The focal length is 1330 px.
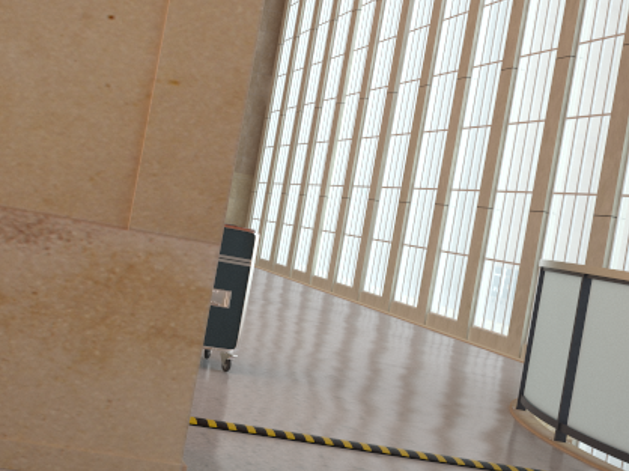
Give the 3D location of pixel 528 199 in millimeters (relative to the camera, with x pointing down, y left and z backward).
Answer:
(-844, -4913, -31134)

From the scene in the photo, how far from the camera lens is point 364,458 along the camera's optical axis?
33.6ft

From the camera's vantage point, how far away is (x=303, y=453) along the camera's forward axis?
9909mm

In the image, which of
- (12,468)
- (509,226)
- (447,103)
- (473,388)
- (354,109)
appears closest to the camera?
(12,468)

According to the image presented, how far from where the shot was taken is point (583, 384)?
1299cm

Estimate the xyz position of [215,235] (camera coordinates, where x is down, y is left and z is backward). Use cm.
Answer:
(0, 57, -772)

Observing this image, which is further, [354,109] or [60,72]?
[354,109]

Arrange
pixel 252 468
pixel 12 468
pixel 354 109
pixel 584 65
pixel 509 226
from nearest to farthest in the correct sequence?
pixel 12 468, pixel 252 468, pixel 584 65, pixel 509 226, pixel 354 109

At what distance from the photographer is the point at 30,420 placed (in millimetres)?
7515

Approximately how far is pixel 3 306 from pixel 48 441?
0.82m

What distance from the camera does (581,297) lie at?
43.7ft

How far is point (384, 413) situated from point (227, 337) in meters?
1.92

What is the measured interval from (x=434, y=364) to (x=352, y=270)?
24.4 metres

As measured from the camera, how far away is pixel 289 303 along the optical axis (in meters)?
28.9

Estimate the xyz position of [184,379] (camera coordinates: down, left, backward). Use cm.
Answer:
(84, 76, -772)

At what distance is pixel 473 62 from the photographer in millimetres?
36232

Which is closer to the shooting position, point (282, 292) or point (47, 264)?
point (47, 264)

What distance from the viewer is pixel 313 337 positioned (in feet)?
68.2

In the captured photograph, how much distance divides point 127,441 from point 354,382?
7905 mm

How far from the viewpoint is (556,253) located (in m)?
29.2

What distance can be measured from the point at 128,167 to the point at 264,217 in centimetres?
5117

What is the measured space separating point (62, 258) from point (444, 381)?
1072cm

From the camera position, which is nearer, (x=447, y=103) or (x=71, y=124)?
(x=71, y=124)
